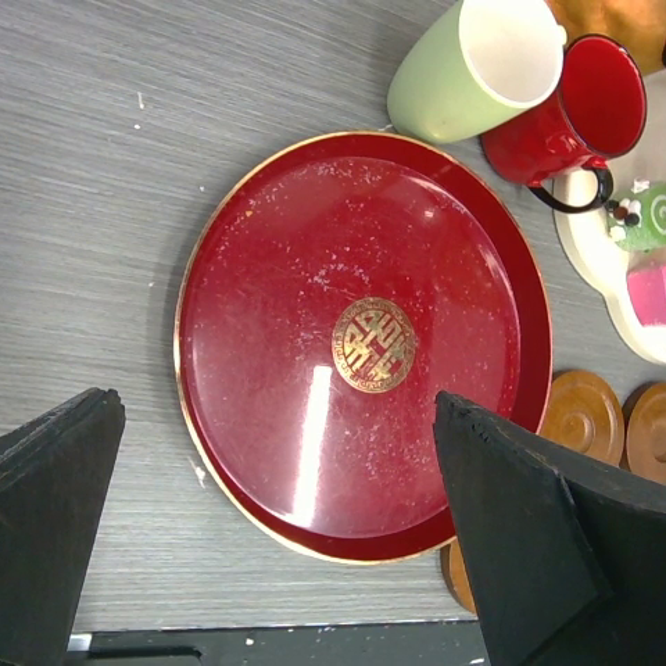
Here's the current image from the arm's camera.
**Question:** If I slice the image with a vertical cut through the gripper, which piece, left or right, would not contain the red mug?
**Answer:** left

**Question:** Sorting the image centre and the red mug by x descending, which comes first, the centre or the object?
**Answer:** the object

